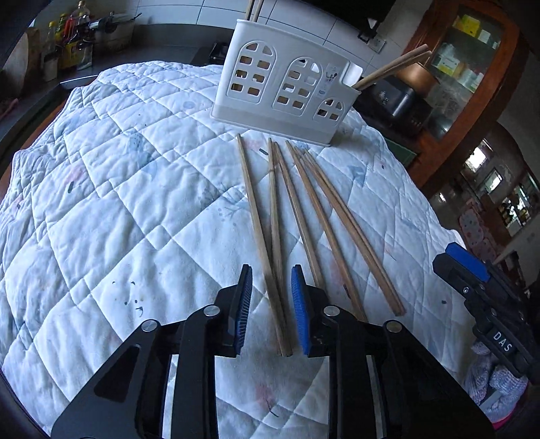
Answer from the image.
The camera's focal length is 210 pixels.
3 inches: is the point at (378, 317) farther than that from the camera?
yes
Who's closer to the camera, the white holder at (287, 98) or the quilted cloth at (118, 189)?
quilted cloth
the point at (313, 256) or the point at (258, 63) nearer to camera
point at (313, 256)
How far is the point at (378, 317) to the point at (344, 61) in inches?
11.5
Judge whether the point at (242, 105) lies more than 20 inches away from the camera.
no
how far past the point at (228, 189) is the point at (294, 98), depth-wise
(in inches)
2.0
